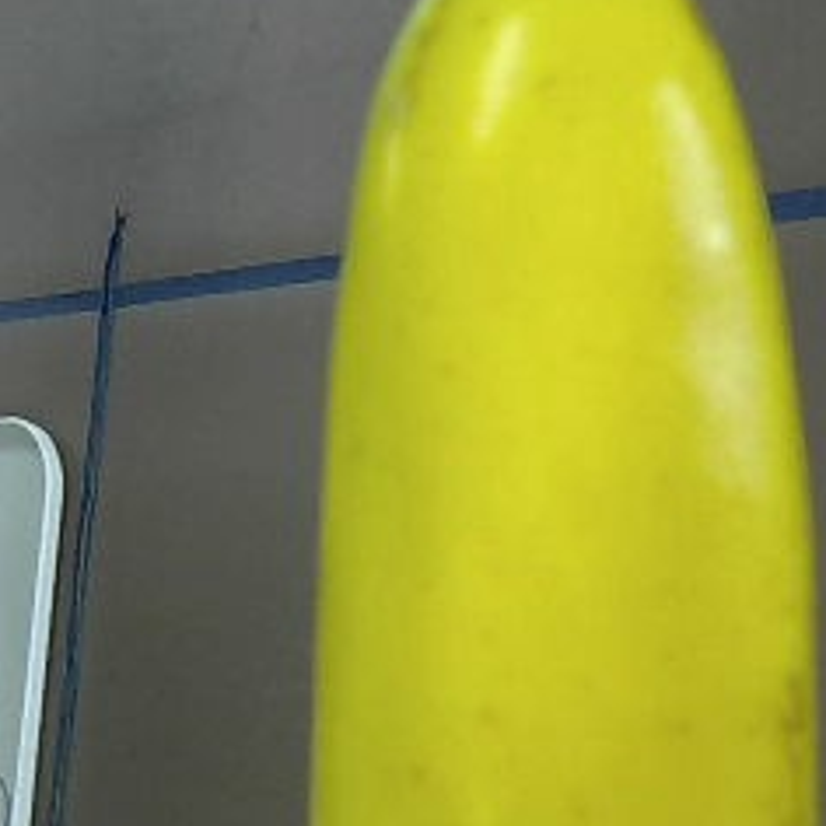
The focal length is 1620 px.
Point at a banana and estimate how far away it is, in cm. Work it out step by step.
Position in the image: (565, 743)
Endpoints: (323, 554), (810, 554)
Size in the image = 810 - 323 = 487 px
Real size ~ 3.8 cm
Distance from the camera = focal length * real size / size in the image = 1620 * 3.8 / 487 = 12.6 cm
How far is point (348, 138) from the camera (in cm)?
64.0
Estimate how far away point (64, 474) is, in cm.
71.7
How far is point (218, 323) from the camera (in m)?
0.670
